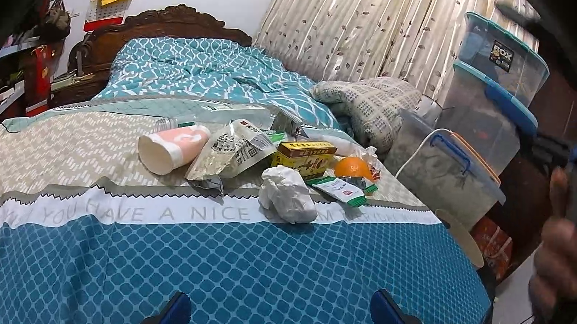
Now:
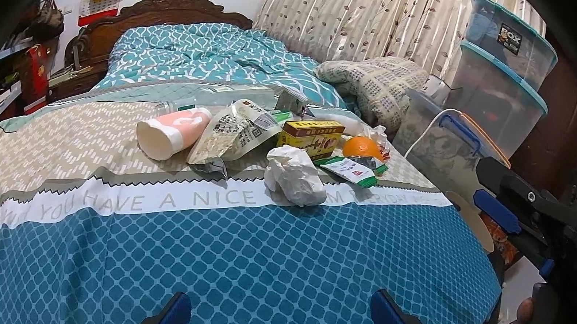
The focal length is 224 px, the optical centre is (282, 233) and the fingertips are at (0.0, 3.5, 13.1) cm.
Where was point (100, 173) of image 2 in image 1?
[102, 183]
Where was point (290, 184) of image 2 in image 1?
[283, 202]
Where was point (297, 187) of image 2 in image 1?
[289, 205]
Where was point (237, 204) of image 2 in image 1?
[233, 220]
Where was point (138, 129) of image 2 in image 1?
[140, 143]
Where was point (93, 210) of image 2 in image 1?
[96, 218]
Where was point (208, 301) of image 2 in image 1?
[204, 309]
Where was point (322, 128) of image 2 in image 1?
[315, 149]
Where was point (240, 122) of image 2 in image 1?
[237, 141]
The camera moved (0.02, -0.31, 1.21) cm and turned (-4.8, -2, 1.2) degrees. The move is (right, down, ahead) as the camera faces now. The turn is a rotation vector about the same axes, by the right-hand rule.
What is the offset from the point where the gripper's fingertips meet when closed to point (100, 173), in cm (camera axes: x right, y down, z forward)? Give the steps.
Match in image 1: (102, 183)
Lens distortion: too large to triangulate
Depth ≈ 16.5 cm
Right of the camera ≈ -18.4 cm
Down from the camera ≈ -6.1 cm
From the fingertips = (right, down, depth) - fingertips = (-18.4, -6.1, 16.5) - (0.0, 3.5, 13.1) = (-18.4, -9.6, 3.4) cm
Would closing now pinch that exact spot? no
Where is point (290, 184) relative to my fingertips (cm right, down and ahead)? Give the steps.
Match in image 1: (283, 202)
Lens distortion: small
With the camera's turn undone = (283, 202) rotated by (4.8, 2, -1.2) degrees = (290, 182)
Parallax in y = 182 - 184 = -2 px, too small to triangulate
Depth ≈ 20.7 cm
Right of the camera = (x - centre x) · depth / focal length = (290 - 282) · 20.7 / 224 = 0.7 cm
Down from the camera = (y - centre y) · depth / focal length = (184 - 233) · 20.7 / 224 = -4.5 cm
From the fingertips = (right, down, depth) - fingertips = (0.7, -4.5, 20.7) - (0.0, 3.5, 13.1) = (0.7, -8.0, 7.6) cm
Would closing now pinch that exact spot? no
